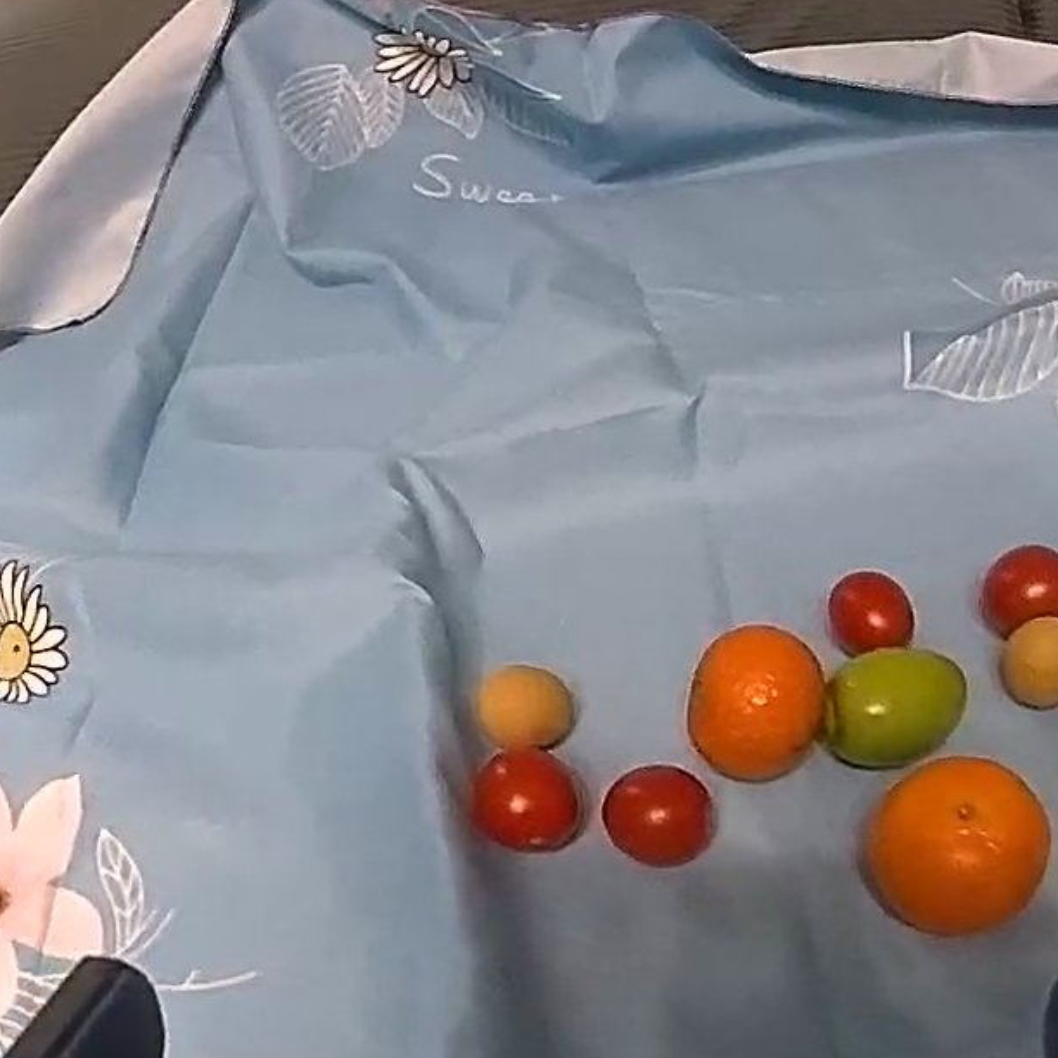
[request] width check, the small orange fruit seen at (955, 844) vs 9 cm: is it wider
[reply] no
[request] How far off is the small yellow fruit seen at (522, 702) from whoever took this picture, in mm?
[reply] That's 308 mm.
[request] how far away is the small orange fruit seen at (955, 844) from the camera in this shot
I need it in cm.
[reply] 24.3 cm, roughly.
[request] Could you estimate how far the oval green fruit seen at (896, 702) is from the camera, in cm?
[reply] That's 28.7 cm.
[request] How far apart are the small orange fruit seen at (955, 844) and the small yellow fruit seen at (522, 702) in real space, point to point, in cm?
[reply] Around 13.1 cm, point to point.
